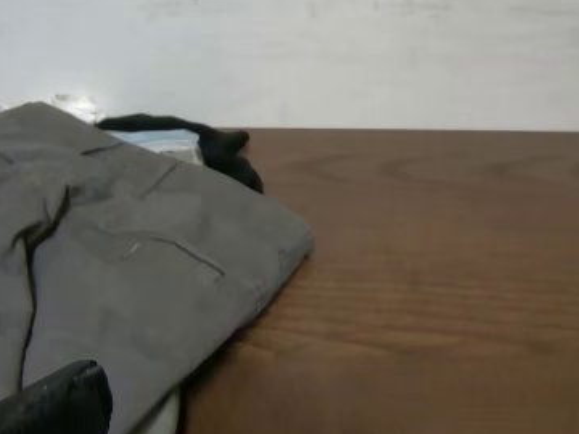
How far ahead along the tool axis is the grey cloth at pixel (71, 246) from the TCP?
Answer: 22.5 centimeters
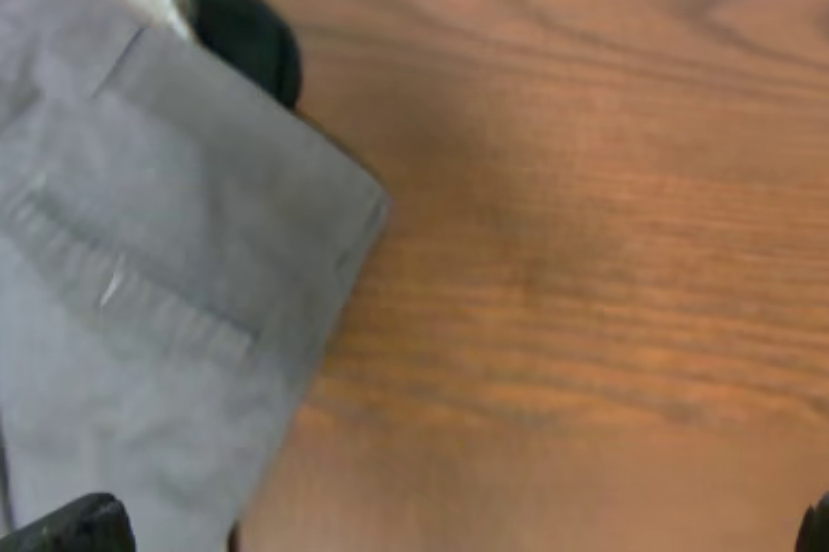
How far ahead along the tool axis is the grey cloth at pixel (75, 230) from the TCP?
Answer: 21.0 centimeters
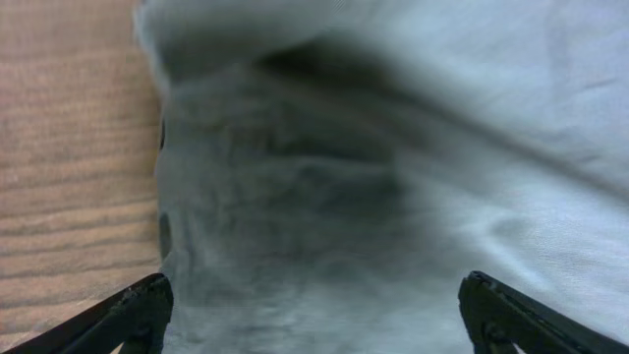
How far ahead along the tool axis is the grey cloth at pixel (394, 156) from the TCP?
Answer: 7.5 centimeters
